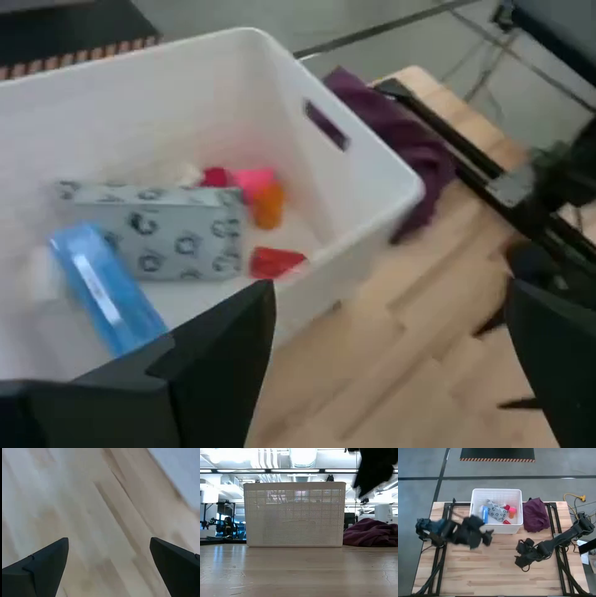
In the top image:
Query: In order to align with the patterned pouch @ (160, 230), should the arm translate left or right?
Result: Should be left.
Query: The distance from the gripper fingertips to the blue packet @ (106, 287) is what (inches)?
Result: I estimate 14.5 inches.
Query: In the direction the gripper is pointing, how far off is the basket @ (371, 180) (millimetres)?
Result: About 332 millimetres along the axis.
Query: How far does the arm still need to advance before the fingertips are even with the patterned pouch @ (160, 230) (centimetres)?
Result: I'd say 33.5 centimetres.
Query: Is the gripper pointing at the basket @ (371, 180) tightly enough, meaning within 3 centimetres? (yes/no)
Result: no
